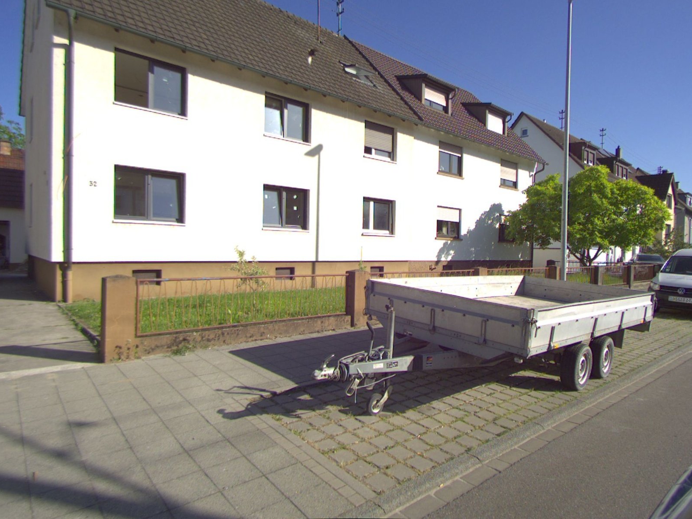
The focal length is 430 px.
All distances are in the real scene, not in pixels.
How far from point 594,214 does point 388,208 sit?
29.4 feet

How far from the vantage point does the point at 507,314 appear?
528 cm

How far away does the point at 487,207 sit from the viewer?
20518 mm

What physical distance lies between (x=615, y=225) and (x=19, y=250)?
86.0ft

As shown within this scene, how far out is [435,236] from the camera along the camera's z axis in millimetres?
18130

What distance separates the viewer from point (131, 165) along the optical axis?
1070 cm

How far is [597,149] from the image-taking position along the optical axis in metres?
37.1

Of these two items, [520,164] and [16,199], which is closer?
[16,199]

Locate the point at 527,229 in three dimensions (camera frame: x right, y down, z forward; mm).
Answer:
(8435, -1345, 19698)

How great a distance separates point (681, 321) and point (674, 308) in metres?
2.66

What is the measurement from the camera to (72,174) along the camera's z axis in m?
9.70

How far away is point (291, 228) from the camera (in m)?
13.5

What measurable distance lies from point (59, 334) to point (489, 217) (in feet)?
60.3

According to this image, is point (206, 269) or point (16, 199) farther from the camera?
point (16, 199)

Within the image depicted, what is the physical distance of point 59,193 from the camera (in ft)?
31.9

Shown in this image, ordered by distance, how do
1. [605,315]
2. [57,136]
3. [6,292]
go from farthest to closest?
[6,292], [57,136], [605,315]

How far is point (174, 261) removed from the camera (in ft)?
37.5

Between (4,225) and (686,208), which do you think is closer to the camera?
(4,225)

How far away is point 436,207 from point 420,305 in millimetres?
14045

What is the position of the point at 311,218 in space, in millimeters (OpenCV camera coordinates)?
(-1111, -1288, 14008)

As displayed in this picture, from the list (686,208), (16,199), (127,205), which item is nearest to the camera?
(127,205)

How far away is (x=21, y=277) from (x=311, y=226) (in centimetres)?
1126

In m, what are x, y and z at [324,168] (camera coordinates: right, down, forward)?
(-0.71, -2.92, 14.27)
